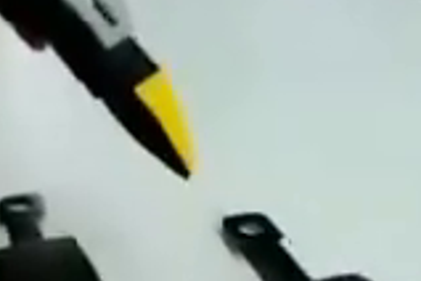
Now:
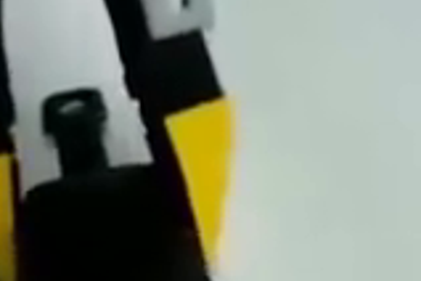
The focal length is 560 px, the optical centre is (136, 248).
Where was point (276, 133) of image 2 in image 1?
[378, 235]
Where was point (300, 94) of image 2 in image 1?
[380, 205]
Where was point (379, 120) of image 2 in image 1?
out of view
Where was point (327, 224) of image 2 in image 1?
out of view
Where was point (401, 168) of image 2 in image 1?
out of view
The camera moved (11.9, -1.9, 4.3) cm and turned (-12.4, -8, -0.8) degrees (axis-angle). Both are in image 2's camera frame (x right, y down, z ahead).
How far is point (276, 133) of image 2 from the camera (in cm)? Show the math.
Match in image 1: (378, 235)
Lens distortion: too large to triangulate
Estimated depth ≈ 22.5 cm
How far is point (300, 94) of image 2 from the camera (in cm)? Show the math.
Match in image 1: (380, 205)
Lens distortion: too large to triangulate
Estimated depth ≈ 24.5 cm
